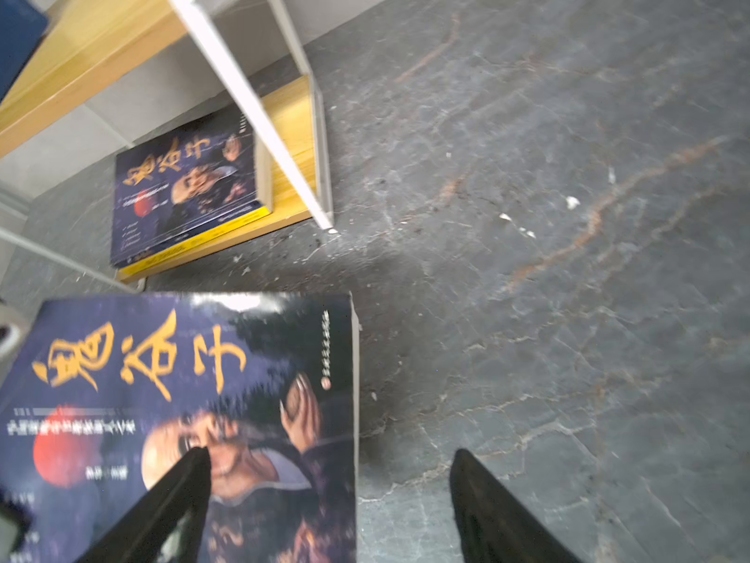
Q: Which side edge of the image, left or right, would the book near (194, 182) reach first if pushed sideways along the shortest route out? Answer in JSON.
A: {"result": "left"}
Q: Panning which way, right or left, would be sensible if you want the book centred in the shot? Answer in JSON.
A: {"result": "left"}
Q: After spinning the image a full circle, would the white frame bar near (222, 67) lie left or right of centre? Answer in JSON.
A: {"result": "left"}
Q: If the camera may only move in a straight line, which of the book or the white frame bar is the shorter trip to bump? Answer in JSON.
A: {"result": "the white frame bar"}
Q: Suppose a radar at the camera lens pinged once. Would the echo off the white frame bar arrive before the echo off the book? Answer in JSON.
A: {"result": "yes"}
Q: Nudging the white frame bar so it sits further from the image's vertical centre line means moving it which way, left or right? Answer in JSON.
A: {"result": "left"}
